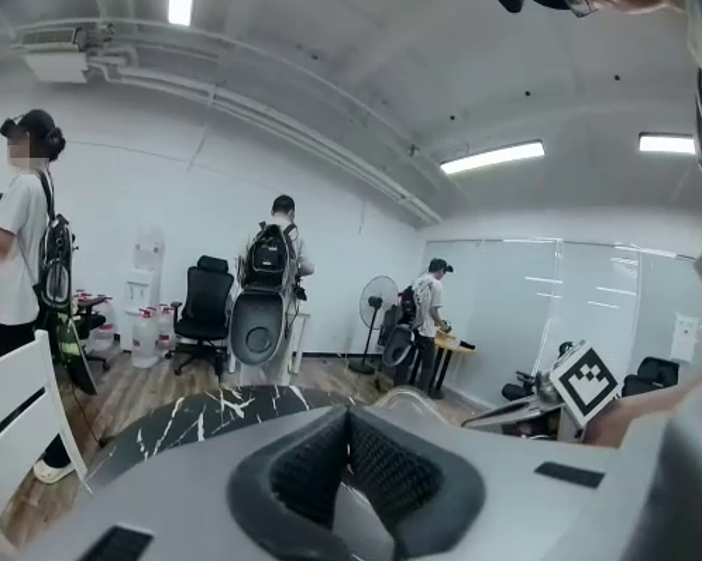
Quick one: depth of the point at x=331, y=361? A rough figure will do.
10 ft.

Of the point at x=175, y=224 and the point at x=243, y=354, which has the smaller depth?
The point at x=243, y=354.

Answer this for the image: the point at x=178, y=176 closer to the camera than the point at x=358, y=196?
Yes.

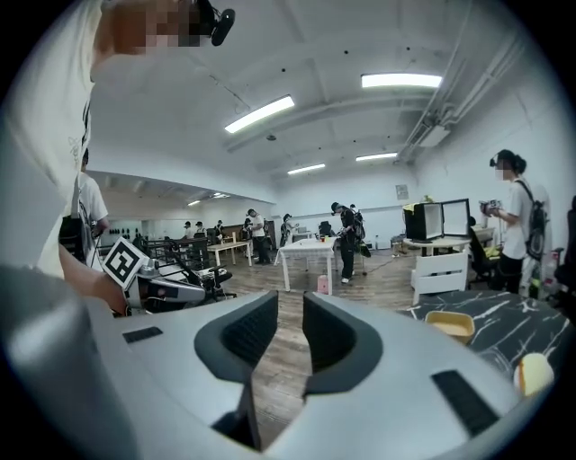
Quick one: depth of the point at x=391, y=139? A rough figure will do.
10 ft.

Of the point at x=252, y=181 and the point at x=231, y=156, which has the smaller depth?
The point at x=231, y=156.

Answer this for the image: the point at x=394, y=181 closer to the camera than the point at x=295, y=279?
No.

